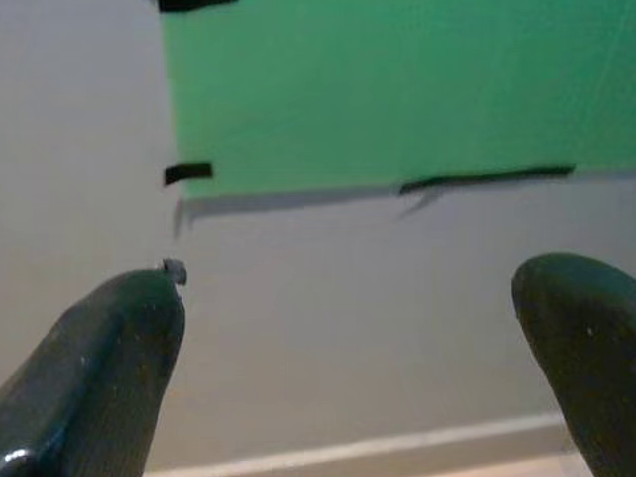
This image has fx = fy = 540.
Query: Out of point (405, 455) and point (408, 149), which is closer in?
Result: point (408, 149)
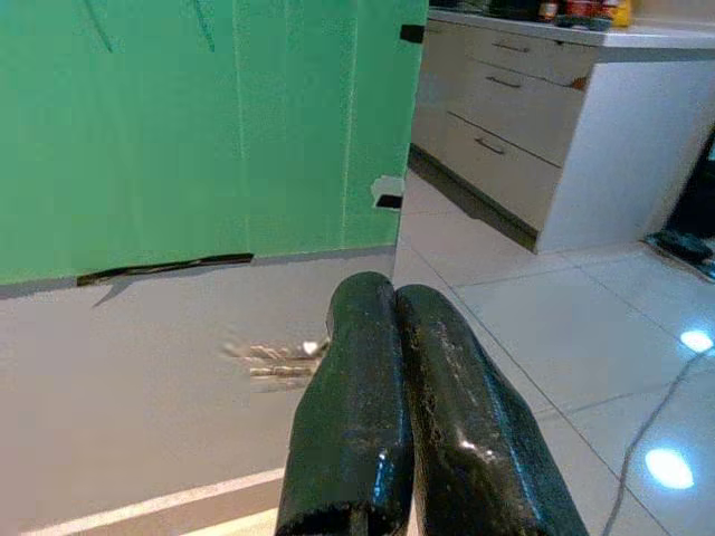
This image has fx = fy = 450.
Query: Out of point (41, 53) and point (181, 511), which is closer in?
Result: point (41, 53)
